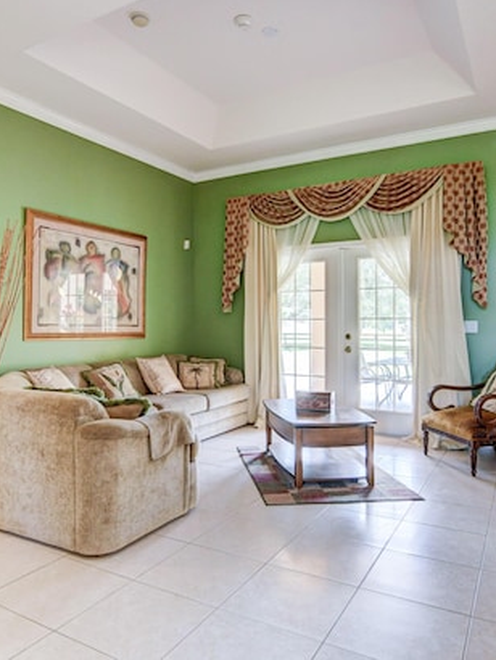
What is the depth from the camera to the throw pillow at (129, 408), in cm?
306.8
